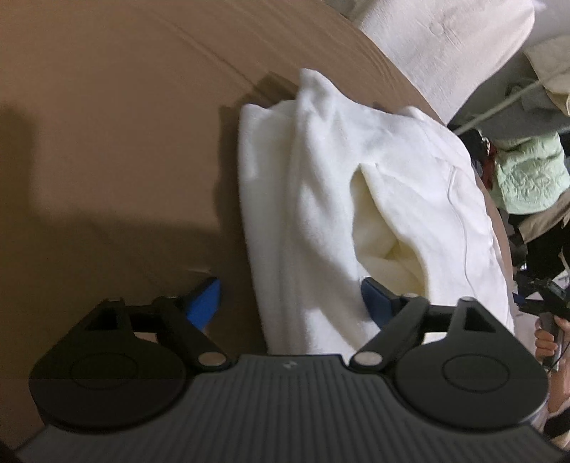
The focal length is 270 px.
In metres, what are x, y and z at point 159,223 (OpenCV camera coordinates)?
(-0.073, -0.008, 0.139)

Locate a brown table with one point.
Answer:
(107, 142)

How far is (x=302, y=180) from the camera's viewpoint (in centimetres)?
15.4

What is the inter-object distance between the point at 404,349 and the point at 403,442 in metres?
0.039

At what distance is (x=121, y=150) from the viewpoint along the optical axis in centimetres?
13.2

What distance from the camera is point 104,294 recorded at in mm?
114

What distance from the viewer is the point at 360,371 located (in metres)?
0.060

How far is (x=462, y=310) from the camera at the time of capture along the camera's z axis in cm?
8.2

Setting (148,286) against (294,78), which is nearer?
(148,286)

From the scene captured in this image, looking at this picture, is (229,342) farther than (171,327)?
Yes

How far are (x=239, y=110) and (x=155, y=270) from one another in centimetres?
13.7

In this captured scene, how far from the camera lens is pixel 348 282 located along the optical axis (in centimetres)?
13.8

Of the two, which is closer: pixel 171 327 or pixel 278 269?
pixel 171 327

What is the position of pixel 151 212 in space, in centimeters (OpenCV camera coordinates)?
(-7.8, -1.4, 13.7)

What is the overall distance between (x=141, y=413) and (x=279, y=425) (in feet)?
0.098

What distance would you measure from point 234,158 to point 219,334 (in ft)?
0.382

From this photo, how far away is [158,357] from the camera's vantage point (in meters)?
0.059

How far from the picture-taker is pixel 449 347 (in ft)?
0.198
